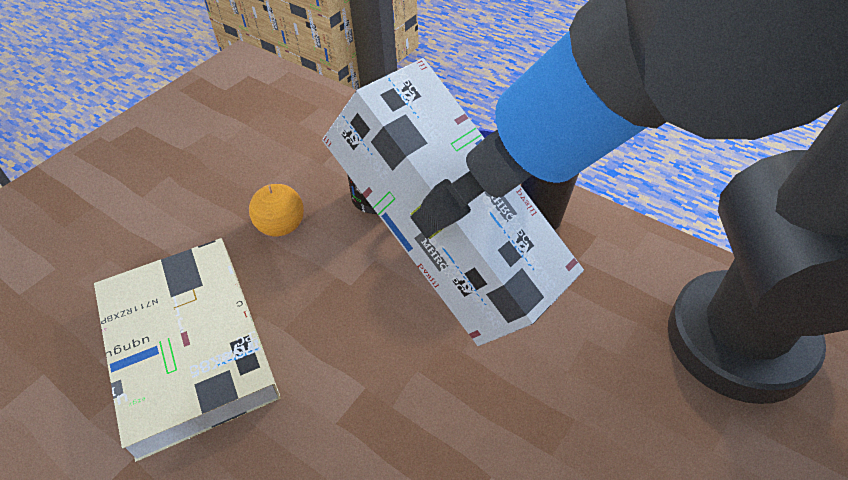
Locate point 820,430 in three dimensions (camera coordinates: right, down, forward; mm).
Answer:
(359, 172, 561)

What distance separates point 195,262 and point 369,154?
304 millimetres

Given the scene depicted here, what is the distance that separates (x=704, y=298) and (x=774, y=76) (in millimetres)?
393

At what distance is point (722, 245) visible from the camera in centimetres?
186.5

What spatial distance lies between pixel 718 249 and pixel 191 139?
68.8 cm

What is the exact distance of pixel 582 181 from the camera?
2061 mm

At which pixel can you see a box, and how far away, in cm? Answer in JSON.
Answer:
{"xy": [477, 252], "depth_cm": 44.0}

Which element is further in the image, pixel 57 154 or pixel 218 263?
pixel 57 154

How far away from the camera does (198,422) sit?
56.5cm

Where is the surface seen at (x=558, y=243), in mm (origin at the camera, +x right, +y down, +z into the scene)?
(104, 3, 480)

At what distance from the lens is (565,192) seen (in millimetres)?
669

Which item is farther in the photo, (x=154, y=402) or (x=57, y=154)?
(x=57, y=154)

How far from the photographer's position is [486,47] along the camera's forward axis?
8.522 ft

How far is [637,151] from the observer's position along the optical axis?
2149 mm

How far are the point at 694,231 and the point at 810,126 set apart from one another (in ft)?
2.399

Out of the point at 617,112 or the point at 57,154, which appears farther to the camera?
the point at 57,154

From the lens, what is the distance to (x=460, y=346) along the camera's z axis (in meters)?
0.628

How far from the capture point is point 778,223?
474 millimetres
